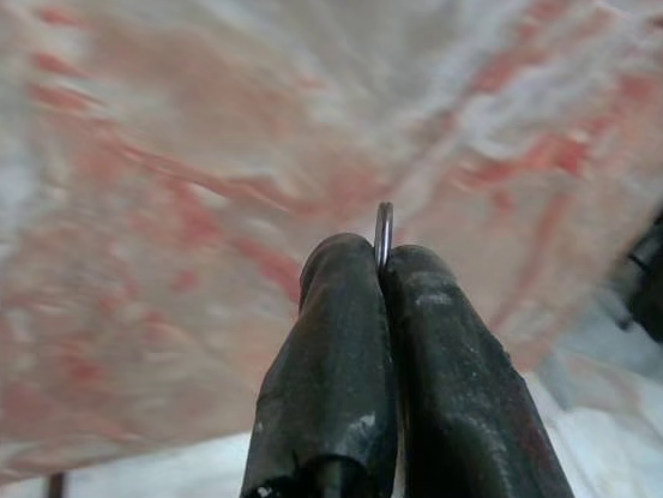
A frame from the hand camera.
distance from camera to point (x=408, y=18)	11.4 in.
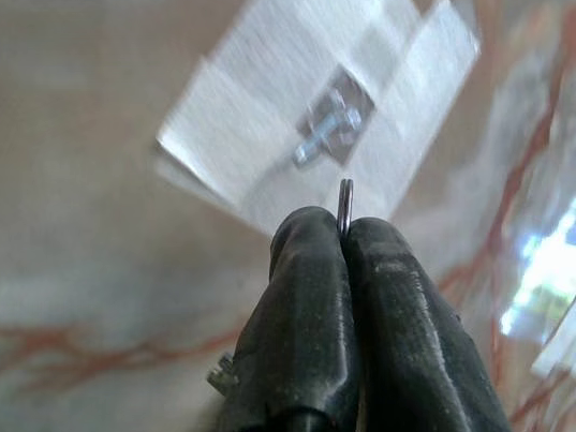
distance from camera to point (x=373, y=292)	2.6 in.
